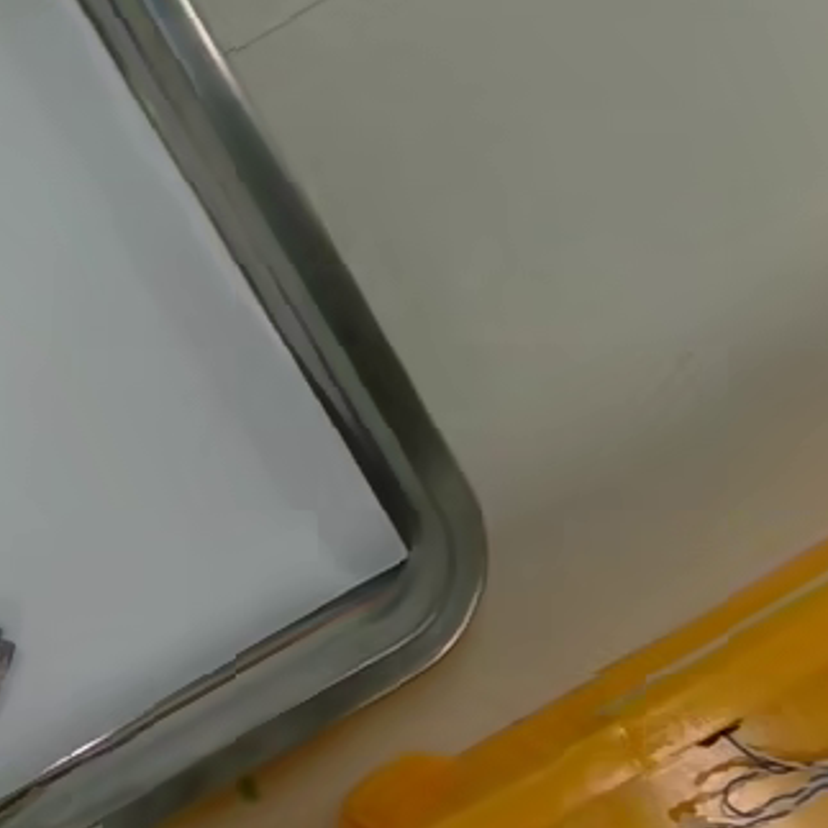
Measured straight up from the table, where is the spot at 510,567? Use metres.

0.000

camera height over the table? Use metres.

0.303

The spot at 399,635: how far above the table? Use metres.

0.021

